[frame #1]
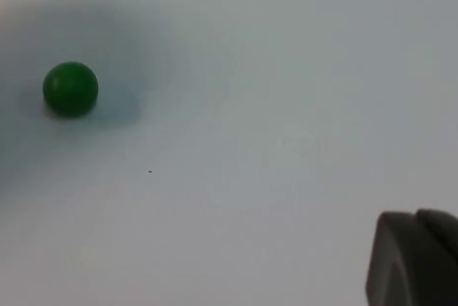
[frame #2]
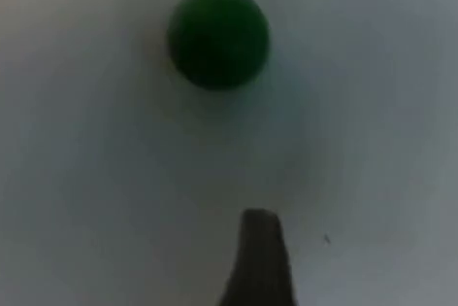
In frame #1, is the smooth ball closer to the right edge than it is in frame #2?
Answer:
no
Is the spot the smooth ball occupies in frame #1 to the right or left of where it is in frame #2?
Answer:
left
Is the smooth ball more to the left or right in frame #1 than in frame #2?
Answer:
left
